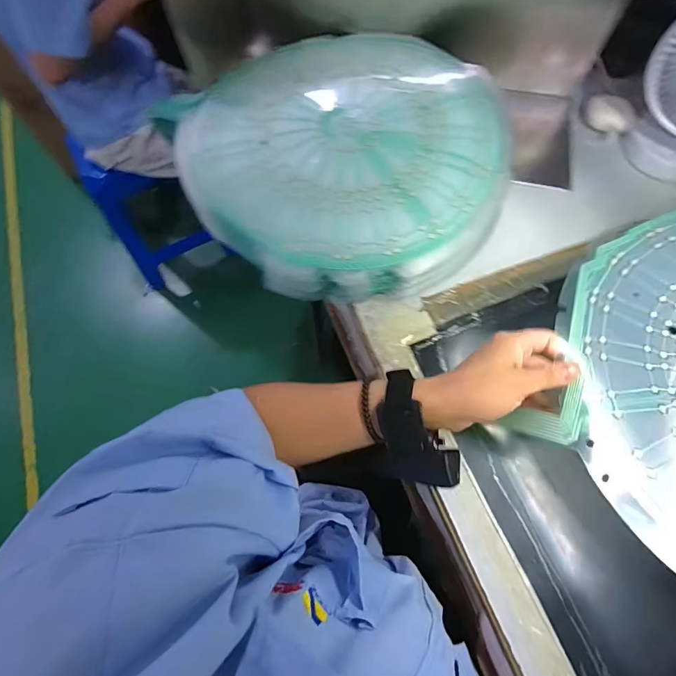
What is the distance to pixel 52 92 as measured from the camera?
80.9 cm

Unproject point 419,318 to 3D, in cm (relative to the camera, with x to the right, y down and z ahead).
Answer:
(8.9, -2.2, 43.1)

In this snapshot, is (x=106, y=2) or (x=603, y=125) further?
(x=106, y=2)

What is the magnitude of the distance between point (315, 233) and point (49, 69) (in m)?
0.756

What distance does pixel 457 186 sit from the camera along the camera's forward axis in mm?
428

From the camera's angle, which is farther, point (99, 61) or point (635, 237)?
point (99, 61)

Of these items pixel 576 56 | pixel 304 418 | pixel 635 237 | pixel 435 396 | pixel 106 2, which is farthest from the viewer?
pixel 106 2

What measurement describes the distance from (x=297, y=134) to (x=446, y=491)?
0.401 metres

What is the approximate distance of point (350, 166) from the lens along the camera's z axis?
0.427 m

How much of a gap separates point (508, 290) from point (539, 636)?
320 mm

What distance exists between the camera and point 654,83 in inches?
17.30

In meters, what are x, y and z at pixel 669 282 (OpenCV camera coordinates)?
(0.300, -0.051, 0.357)

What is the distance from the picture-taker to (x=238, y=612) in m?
0.170

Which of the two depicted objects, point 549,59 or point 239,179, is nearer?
point 239,179

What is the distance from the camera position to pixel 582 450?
1.017ft

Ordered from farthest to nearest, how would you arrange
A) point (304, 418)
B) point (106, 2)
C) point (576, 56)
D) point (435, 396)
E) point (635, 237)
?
point (106, 2)
point (576, 56)
point (635, 237)
point (304, 418)
point (435, 396)

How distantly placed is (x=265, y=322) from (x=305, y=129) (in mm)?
821

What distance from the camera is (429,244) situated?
0.408 m

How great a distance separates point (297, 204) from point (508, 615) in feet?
1.378

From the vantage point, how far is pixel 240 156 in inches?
16.58

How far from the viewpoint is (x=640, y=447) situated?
0.308 m

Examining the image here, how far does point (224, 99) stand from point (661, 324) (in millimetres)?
509

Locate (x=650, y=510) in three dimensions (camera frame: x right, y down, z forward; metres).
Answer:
(0.232, 0.128, 0.293)
